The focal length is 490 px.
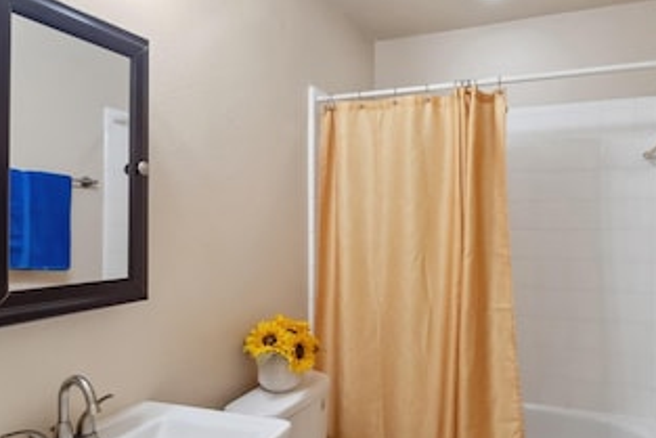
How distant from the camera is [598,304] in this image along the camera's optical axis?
7.62ft

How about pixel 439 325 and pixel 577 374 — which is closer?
pixel 439 325

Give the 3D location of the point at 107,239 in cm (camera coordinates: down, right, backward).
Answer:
(5, -52, -127)

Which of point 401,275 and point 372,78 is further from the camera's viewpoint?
point 372,78

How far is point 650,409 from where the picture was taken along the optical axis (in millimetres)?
2196

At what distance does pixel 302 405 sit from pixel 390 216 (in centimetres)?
79

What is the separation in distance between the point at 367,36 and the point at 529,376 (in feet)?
6.71

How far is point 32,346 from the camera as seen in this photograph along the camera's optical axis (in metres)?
1.14

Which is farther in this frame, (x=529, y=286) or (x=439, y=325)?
(x=529, y=286)

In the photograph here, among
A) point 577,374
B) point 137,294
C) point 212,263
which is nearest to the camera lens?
point 137,294

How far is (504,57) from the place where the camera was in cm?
253

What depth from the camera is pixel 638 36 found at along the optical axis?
223cm

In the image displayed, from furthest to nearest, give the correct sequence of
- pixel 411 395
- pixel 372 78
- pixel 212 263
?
pixel 372 78 → pixel 411 395 → pixel 212 263

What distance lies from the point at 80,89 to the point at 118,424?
806 mm

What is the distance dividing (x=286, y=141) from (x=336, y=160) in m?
0.24

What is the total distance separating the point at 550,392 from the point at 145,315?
203 centimetres

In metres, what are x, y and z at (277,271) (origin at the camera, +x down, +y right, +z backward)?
(0.21, -0.18, -1.99)

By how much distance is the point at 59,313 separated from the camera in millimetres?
1133

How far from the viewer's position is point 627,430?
216cm

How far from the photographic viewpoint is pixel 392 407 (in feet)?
6.56

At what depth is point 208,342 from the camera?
1622 millimetres

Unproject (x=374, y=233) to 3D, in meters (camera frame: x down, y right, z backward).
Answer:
(0.06, 0.21, -2.04)

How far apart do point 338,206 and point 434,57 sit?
1185mm
